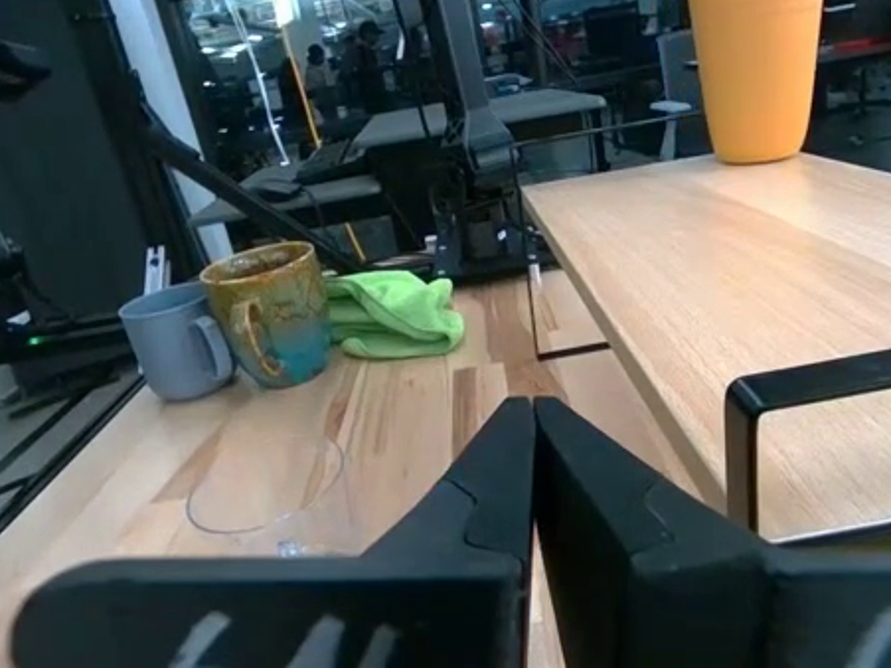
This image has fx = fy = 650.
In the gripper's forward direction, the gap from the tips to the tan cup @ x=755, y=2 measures 0.349 m.
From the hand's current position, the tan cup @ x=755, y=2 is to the right.
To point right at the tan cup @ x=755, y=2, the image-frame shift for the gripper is up.
